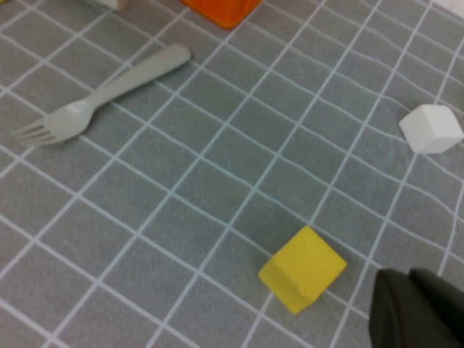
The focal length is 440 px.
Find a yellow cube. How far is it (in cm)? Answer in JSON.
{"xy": [307, 264], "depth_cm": 25.3}
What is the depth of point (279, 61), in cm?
38.1
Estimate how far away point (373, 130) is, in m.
0.36
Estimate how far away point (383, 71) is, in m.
0.40
